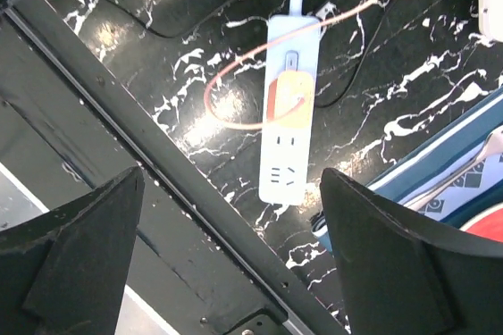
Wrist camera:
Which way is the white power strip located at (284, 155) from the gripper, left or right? right
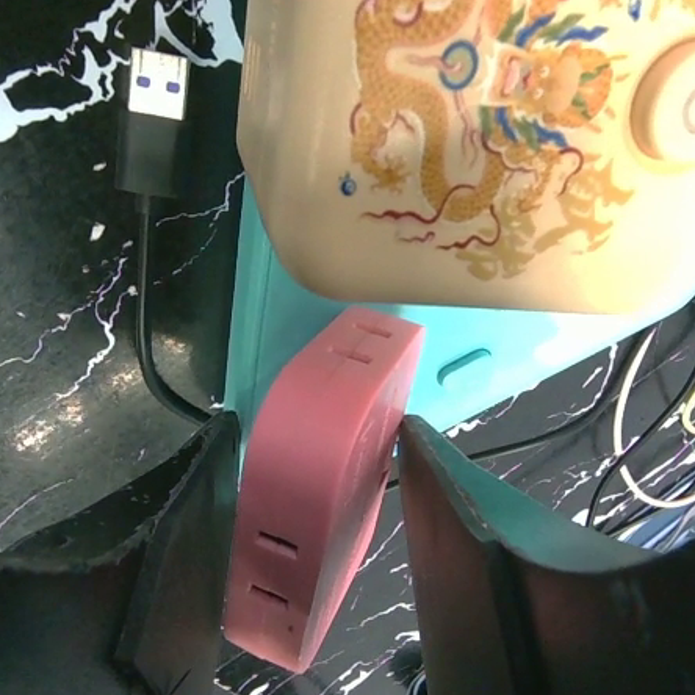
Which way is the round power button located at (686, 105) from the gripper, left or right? right
